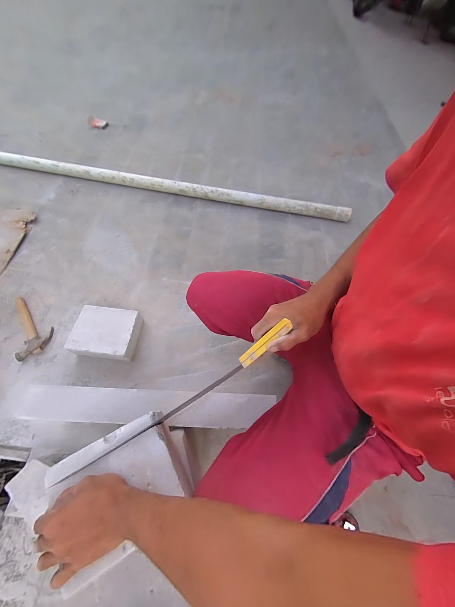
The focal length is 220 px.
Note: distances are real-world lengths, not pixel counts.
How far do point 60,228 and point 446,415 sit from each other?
132.4 cm

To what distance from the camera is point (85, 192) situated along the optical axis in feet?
3.586

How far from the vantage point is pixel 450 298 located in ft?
0.589

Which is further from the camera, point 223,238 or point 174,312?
point 223,238

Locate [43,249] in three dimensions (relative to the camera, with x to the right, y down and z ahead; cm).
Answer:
(-78.2, -23.1, 93.8)

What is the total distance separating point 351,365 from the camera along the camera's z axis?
314 mm

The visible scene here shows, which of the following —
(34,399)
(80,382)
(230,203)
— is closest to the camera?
(34,399)

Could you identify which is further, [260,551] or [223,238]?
[223,238]

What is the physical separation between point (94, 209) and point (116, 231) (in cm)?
18.9

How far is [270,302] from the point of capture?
20.39 inches

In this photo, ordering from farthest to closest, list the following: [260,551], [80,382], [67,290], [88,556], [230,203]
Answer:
[230,203], [67,290], [80,382], [88,556], [260,551]

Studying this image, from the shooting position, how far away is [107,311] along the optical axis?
0.739 m

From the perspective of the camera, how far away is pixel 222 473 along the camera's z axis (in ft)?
1.252

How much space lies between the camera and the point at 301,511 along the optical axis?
12.72 inches

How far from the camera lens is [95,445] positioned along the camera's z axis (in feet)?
1.275

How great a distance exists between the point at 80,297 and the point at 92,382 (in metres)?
0.335

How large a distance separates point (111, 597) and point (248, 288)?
0.586 metres

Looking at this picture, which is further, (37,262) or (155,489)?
(37,262)

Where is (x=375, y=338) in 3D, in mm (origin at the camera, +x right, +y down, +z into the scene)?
(172, 41, 258)

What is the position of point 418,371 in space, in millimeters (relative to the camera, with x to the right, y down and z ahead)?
(172, 61, 198)

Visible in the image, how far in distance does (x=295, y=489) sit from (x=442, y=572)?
0.844 ft

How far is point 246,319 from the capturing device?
51.8 centimetres

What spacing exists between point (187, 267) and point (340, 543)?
86.4cm
